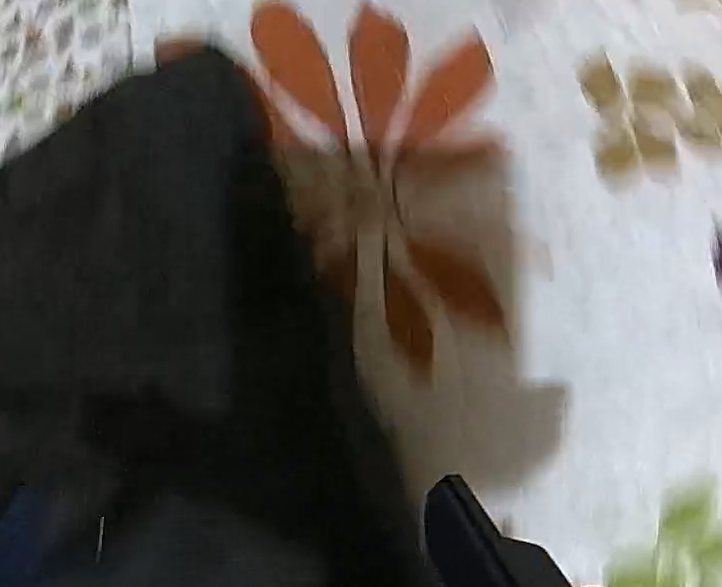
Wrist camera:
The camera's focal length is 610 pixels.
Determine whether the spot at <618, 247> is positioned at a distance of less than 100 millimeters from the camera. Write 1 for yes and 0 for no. 0
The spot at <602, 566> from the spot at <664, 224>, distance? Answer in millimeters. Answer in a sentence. The vector from the spot at <602, 566> to the spot at <664, 224> has a length of 131 millimeters.
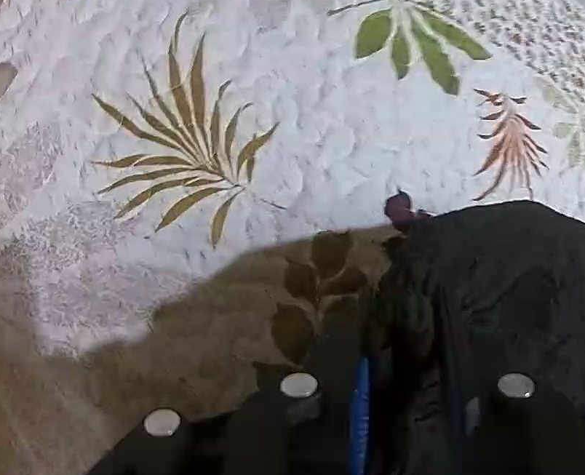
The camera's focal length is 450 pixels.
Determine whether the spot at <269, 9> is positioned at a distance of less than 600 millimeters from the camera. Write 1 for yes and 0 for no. 1
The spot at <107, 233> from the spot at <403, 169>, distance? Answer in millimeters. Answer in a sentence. The vector from the spot at <107, 233> to the spot at <403, 169> has a length of 169 millimeters.
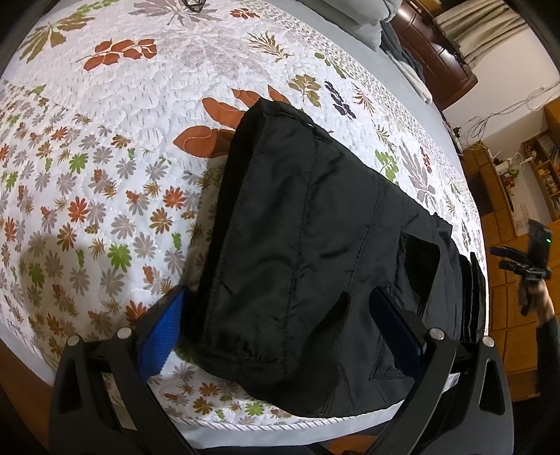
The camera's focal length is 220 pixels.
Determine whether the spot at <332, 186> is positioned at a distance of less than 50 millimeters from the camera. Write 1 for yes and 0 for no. 0
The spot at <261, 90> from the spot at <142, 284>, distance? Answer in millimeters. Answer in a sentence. The vector from the spot at <261, 90> to the spot at <142, 284> has a length of 206 millimeters.
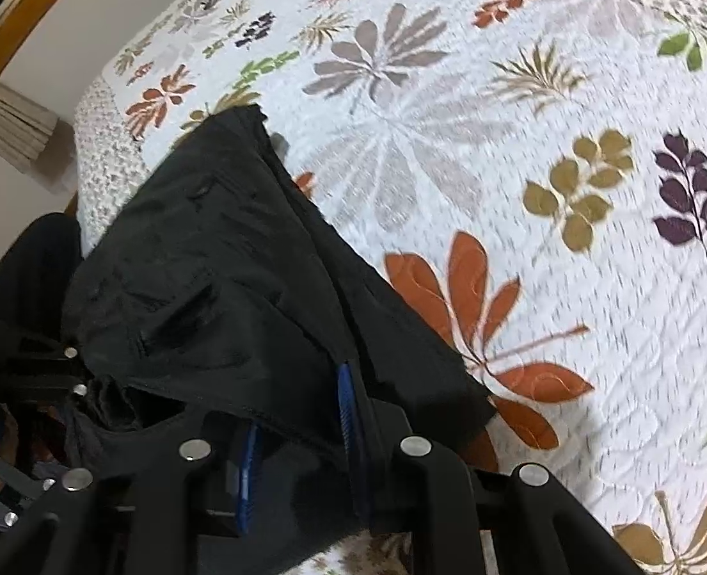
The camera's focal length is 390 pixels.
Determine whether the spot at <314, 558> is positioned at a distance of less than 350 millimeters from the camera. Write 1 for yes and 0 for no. 1
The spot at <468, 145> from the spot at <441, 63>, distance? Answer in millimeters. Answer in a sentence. The vector from the spot at <468, 145> to the spot at <441, 63> has a length of 121 millimeters.
